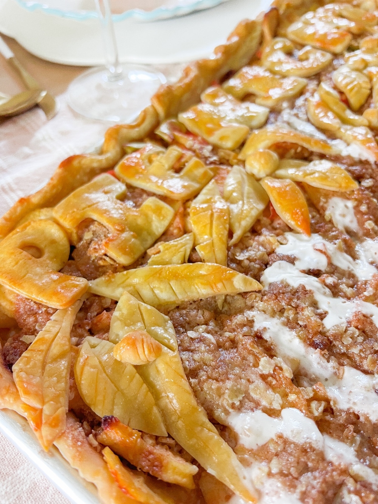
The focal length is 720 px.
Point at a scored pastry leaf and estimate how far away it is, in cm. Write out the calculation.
Location: (174, 284)
Edges: (89, 285), (255, 281)
Size in pixels = √((255 − 89)² + (285 − 281)²) = 166 px
True size ≈ 7.5 cm
Depth = focal length × true size / size in pixels = 720 × 7.5 / 166 = 32.5 cm
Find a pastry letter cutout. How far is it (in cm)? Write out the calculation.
Location: (115, 217)
Edges: (64, 199), (161, 234)
Size in pixels = √((161 − 64)² + (234 − 199)²) = 103 px
True size ≈ 5.0 cm
Depth = focal length × true size / size in pixels = 720 × 5.0 / 103 = 35.0 cm
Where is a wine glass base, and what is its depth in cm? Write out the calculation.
Location: (114, 92)
Edges: (68, 101), (166, 81)
Size in pixels = √((166 − 68)² + (101 − 81)²) = 100 px
True size ≈ 7.1 cm
Depth = focal length × true size / size in pixels = 720 × 7.1 / 100 = 51.1 cm
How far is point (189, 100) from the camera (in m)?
0.42
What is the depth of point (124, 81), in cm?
52.5
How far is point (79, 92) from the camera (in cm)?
50.9
